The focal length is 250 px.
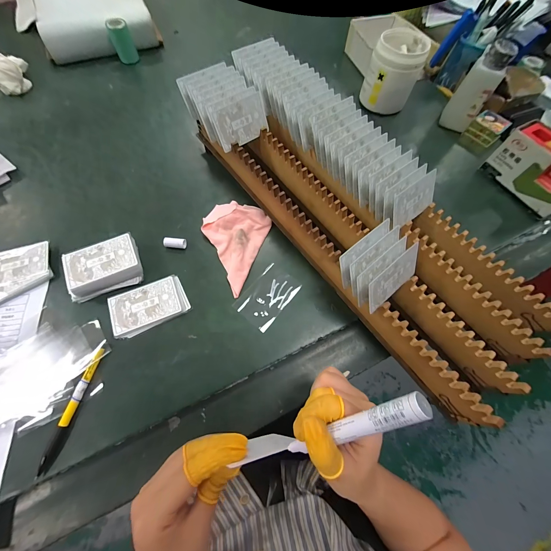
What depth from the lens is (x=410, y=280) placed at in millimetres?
303

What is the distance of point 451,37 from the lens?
0.524 meters

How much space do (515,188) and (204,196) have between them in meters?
0.522

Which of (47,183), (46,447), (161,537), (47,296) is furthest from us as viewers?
(47,183)

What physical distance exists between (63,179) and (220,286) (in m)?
0.327

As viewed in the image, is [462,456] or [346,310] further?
[462,456]

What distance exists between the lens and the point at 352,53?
576 millimetres

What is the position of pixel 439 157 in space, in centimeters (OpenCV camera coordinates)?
(32.2, -23.2, 48.6)

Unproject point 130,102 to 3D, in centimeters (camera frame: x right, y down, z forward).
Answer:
(-29.0, -34.5, 49.3)

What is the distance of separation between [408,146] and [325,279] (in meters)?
0.325

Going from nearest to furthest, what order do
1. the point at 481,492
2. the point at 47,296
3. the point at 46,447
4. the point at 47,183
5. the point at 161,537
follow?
the point at 161,537 → the point at 46,447 → the point at 47,296 → the point at 47,183 → the point at 481,492

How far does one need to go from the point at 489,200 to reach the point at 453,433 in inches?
35.59

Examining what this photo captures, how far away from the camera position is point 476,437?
0.920 meters

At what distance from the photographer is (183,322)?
1.067ft

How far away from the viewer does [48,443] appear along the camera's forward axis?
10.38 inches

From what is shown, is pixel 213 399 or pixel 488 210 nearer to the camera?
pixel 213 399

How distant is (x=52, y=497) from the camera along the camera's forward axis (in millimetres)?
256

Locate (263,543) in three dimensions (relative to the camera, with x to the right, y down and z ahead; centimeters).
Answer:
(-1.3, 28.6, 26.4)

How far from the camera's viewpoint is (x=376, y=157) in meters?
0.331

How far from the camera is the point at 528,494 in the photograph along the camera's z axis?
860mm

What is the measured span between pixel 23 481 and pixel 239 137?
483 millimetres

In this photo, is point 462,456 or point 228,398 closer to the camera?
point 228,398

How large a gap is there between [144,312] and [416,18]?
90.5 cm
